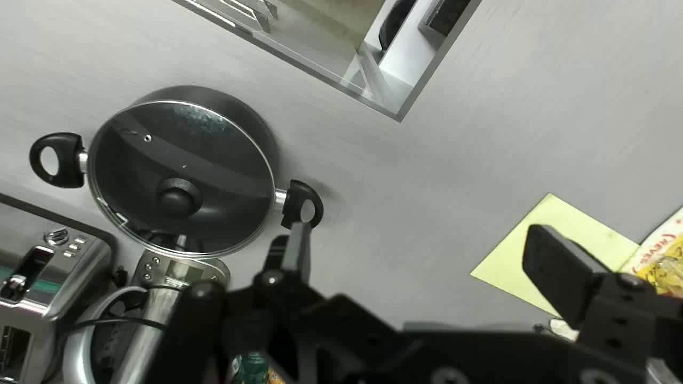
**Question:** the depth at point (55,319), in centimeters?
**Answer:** 55.4 centimeters

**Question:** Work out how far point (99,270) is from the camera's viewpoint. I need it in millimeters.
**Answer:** 642 millimeters

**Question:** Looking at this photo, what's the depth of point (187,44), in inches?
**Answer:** 20.9 inches

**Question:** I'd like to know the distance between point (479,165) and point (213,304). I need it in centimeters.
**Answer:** 60.8 centimeters

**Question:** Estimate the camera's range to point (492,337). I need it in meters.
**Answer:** 0.095 meters

